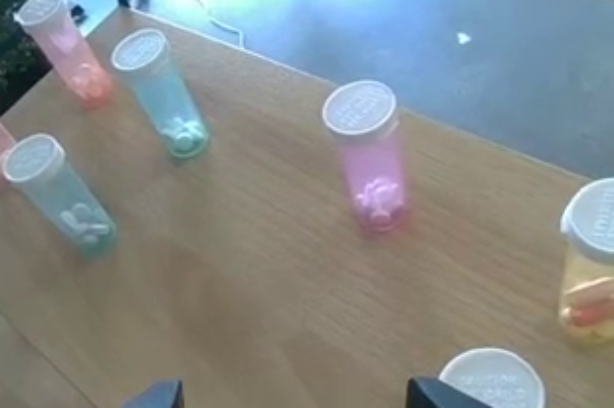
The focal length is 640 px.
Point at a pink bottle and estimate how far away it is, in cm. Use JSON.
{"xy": [361, 105], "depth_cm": 22.9}
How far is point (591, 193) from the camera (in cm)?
18.3
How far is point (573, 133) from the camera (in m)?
1.425
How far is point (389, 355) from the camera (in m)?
0.244
